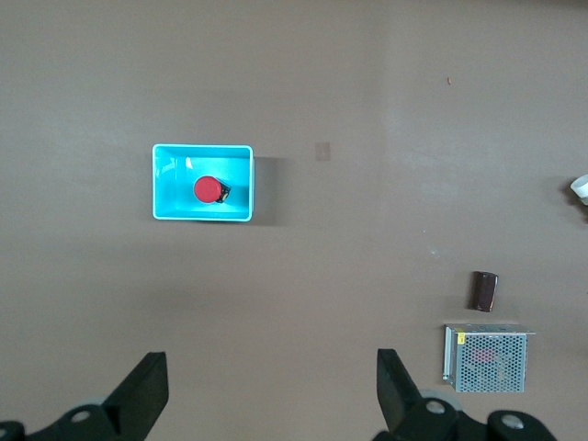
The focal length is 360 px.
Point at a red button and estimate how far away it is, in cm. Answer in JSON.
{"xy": [207, 187], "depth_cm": 49.9}
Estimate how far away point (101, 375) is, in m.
0.60
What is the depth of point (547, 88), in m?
0.56
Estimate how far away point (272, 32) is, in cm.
55.7
